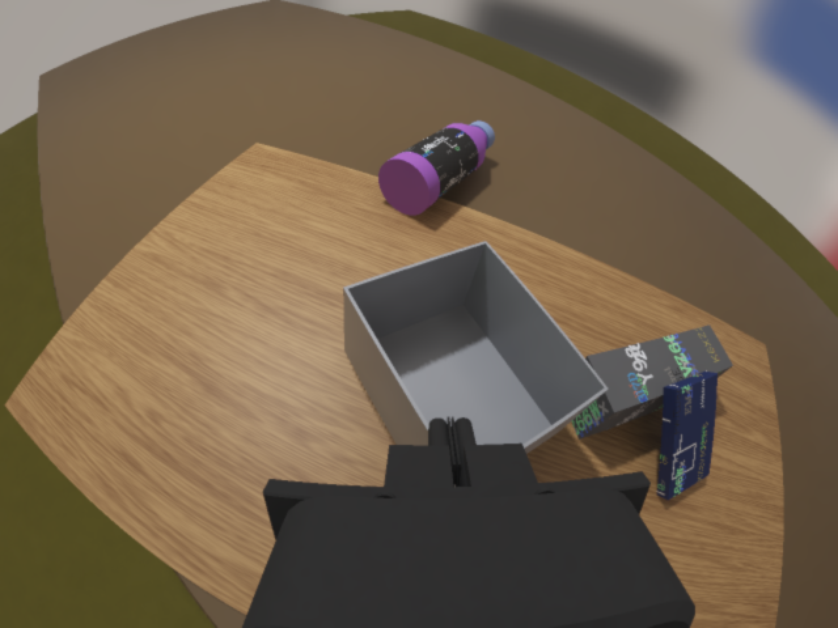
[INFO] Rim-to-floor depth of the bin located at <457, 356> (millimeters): 57 mm
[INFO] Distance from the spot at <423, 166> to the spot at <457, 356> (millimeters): 141 mm
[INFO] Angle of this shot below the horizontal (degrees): 53 degrees
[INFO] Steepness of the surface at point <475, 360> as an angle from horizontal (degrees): 0 degrees
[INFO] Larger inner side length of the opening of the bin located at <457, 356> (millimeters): 102 mm
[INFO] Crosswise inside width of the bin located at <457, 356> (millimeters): 83 mm
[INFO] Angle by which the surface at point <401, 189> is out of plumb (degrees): 0 degrees
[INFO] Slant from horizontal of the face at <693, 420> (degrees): 38 degrees
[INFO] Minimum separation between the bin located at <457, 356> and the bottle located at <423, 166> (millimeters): 80 mm
